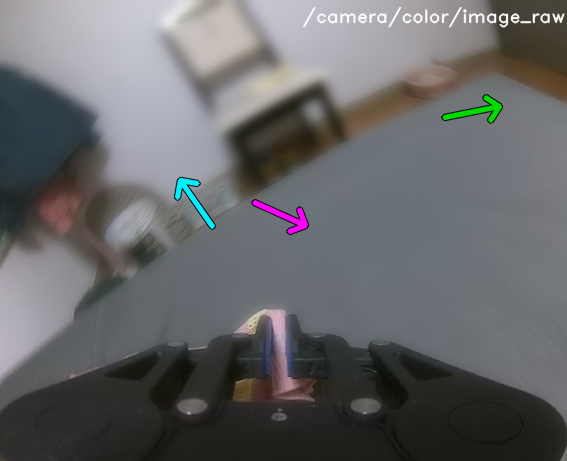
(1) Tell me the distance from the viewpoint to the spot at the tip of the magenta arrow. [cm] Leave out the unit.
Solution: 29.2
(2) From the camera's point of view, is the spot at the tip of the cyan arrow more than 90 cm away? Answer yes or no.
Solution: Yes.
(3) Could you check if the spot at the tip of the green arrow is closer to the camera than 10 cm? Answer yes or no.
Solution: No.
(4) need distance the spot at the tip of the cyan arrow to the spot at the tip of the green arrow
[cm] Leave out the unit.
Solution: 144.0
